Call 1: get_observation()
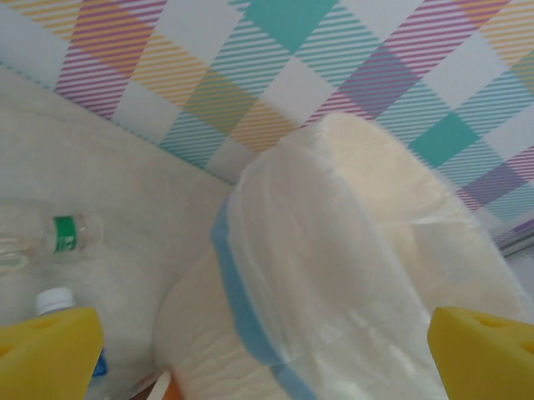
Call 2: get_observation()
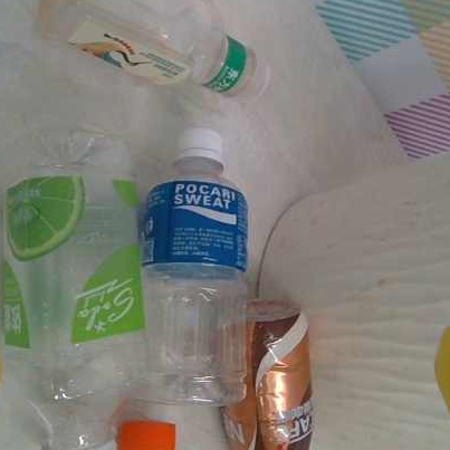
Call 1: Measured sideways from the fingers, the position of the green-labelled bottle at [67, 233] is 20.3 centimeters left.
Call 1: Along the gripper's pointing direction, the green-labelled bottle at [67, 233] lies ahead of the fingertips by 22.1 centimeters.
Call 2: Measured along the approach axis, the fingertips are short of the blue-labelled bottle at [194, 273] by 12.5 centimeters.
